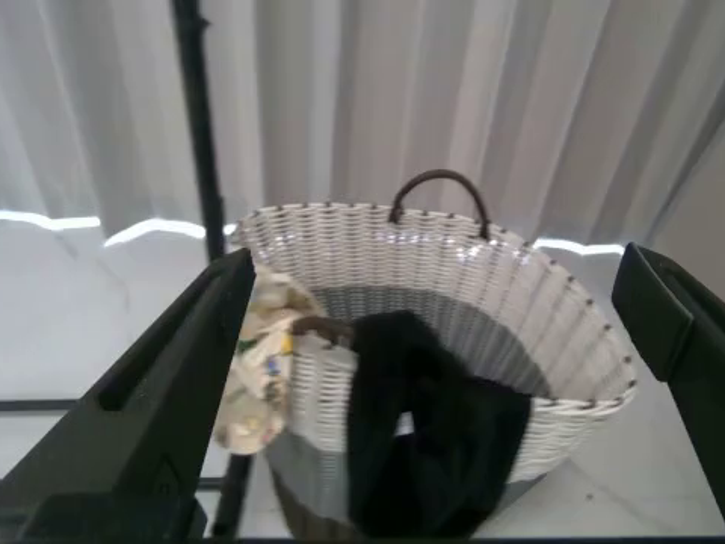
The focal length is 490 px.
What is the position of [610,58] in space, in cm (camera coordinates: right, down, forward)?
(64.0, -55.2, 120.3)

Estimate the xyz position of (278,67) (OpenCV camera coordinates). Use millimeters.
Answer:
(-193, -476, 1146)

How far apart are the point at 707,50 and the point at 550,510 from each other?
1.19 metres

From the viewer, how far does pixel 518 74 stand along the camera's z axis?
121.2cm

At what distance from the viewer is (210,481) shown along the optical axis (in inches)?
32.05

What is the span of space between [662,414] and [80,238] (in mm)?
1490

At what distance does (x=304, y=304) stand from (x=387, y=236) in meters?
0.30

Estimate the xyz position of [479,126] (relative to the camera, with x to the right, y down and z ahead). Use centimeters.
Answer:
(31.4, -39.0, 128.2)

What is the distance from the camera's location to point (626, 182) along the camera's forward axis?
55.60 inches

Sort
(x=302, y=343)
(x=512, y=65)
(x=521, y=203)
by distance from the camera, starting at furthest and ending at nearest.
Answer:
(x=521, y=203)
(x=512, y=65)
(x=302, y=343)

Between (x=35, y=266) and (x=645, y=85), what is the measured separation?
5.320 feet

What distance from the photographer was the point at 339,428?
0.52m

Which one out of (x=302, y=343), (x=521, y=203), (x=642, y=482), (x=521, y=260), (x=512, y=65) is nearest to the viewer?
(x=302, y=343)

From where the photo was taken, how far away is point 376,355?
407 mm

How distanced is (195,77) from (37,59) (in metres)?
0.93

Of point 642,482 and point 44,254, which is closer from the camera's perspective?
point 642,482

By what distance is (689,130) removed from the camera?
1281 mm

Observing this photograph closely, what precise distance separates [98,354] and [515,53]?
1.17 metres

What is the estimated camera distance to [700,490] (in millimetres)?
868

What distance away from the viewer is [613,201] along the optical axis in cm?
145.5

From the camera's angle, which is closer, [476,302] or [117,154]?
[476,302]

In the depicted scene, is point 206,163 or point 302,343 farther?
point 206,163

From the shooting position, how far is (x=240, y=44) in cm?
114.1
